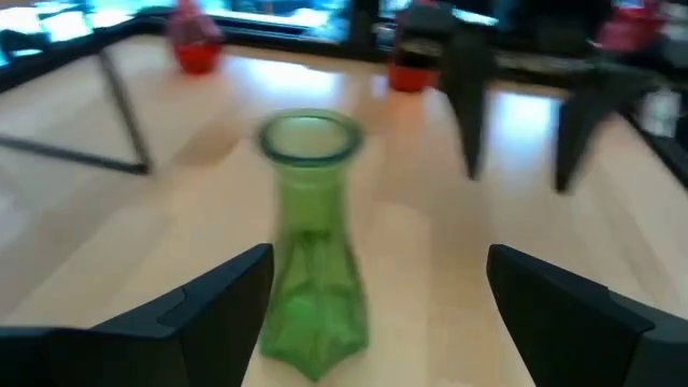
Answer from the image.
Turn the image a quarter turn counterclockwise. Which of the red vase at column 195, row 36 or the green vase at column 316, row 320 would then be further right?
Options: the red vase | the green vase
the green vase
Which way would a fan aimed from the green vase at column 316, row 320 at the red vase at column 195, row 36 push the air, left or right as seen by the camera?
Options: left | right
left
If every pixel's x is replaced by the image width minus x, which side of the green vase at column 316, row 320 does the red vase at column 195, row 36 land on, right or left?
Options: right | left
right
